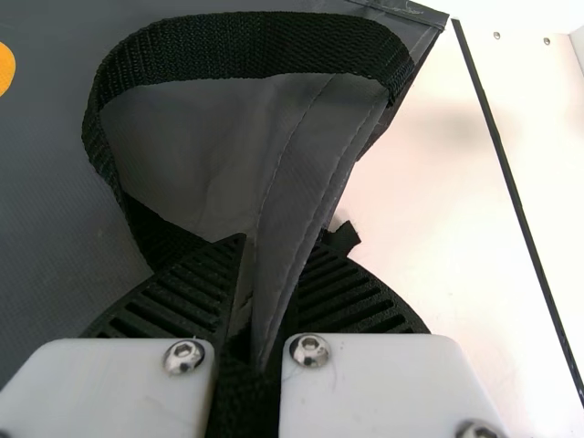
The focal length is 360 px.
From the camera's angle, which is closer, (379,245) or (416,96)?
(379,245)

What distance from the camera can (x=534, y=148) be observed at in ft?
1.740

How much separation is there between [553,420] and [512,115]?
16.04 inches

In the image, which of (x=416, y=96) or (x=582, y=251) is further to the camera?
(x=582, y=251)

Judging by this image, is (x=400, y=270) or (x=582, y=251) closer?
(x=400, y=270)

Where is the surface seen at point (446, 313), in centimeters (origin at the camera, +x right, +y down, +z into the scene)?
(17.1, 11.1, 39.1)

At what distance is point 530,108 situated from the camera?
551 millimetres

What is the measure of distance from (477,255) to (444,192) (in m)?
0.087

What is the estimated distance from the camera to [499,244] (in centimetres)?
45.1

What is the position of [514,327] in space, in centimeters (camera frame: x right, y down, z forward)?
(27.1, 13.9, 43.0)

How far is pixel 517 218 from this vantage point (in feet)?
1.570

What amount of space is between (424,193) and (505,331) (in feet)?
0.633

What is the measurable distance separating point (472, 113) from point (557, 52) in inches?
11.62

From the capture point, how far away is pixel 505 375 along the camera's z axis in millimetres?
407

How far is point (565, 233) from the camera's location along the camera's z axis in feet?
1.690

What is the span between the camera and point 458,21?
1.721 feet

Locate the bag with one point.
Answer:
(182, 155)

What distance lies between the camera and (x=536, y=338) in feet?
1.449
